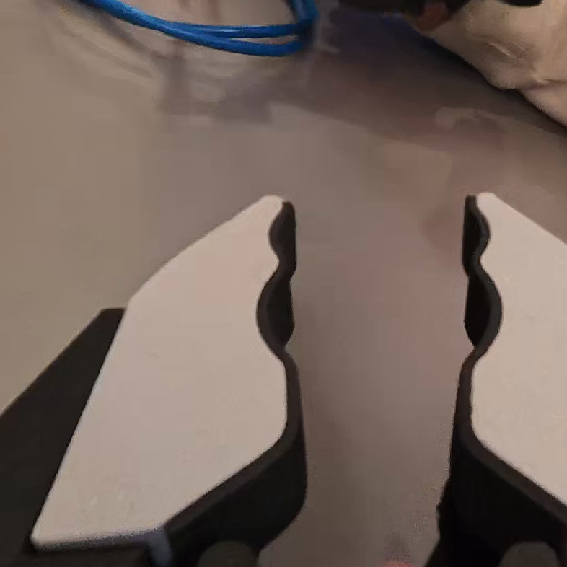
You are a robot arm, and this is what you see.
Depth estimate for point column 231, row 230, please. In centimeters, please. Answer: 11.4
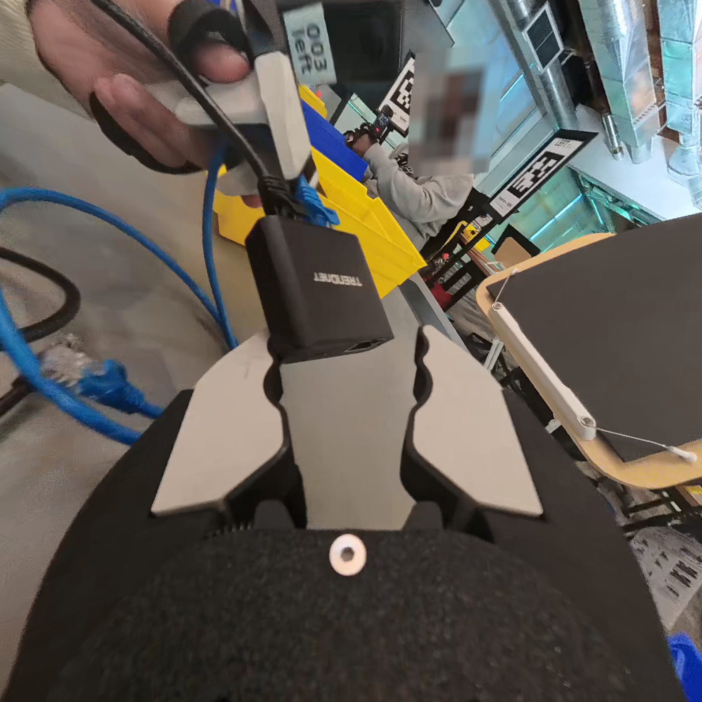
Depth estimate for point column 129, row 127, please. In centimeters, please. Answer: 17.6
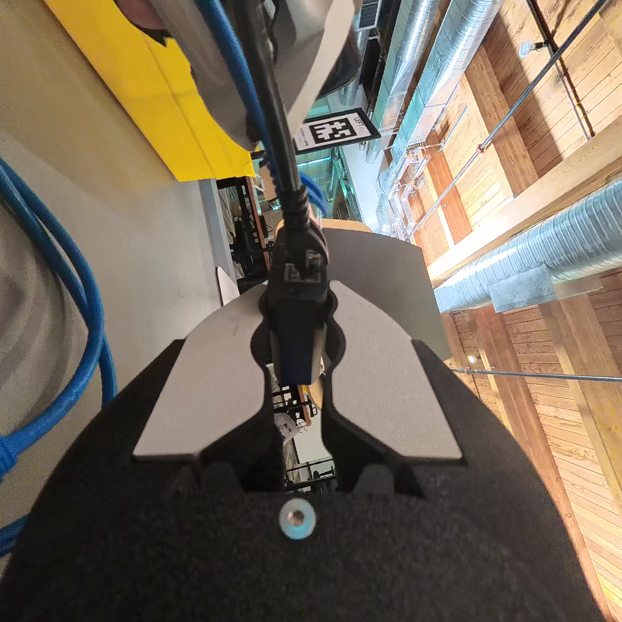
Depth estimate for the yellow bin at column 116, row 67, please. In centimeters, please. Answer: 23.8
